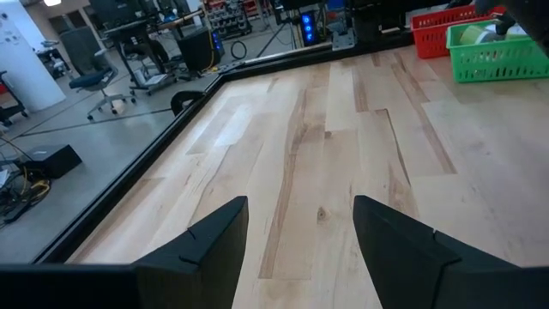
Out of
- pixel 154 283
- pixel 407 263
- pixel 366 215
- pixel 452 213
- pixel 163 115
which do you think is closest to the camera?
pixel 154 283

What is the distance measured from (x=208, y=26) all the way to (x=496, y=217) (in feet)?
16.063

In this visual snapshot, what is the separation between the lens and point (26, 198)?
2.377 metres

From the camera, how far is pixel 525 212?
0.664 ft

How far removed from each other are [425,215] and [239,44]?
200.05 inches

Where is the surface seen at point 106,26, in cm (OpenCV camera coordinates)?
(-211.5, -162.9, 341.8)

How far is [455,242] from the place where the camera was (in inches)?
2.65

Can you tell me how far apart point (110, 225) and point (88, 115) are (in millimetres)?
4421

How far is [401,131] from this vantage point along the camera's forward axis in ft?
1.108

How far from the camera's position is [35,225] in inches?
80.12

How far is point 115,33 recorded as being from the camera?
3.487 meters

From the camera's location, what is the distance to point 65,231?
12.42 inches

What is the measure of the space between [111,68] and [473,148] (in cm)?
415.3

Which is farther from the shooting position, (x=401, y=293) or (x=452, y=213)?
(x=452, y=213)

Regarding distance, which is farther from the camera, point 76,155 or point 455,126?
point 76,155

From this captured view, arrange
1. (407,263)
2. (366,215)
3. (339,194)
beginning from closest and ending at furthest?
(407,263), (366,215), (339,194)

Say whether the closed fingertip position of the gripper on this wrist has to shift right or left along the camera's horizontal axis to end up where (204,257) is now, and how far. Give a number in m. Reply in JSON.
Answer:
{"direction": "left", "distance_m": 0.026}

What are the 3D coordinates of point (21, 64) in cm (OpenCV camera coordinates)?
(-420.0, -152.2, 453.3)

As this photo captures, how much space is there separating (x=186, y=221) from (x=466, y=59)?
417 mm

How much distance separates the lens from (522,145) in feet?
0.870

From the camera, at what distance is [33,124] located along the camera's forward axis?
4.521 metres

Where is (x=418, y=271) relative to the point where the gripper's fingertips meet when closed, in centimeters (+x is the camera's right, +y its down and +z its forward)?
(2.4, 0.8, -4.4)

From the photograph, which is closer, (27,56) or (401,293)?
(401,293)

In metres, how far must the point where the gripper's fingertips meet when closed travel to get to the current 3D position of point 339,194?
0.173

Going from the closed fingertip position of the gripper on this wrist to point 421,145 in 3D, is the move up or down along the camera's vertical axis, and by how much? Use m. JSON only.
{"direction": "up", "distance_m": 0.032}

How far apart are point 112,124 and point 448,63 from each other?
3.866 m

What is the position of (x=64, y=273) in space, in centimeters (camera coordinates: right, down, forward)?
(-2.6, 1.4, 3.4)
